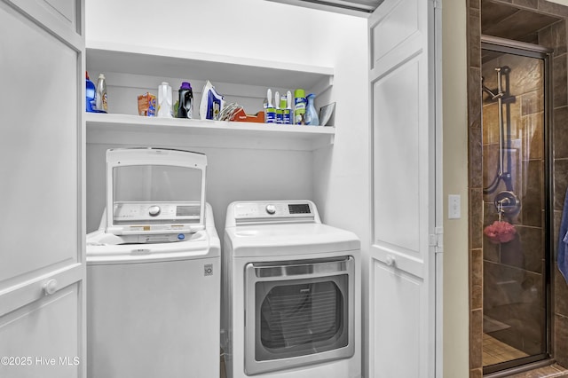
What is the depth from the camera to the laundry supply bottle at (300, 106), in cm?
228.1
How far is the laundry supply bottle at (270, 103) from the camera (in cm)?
220.5
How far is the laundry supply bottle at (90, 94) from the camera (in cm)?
190.2
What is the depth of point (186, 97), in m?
2.064
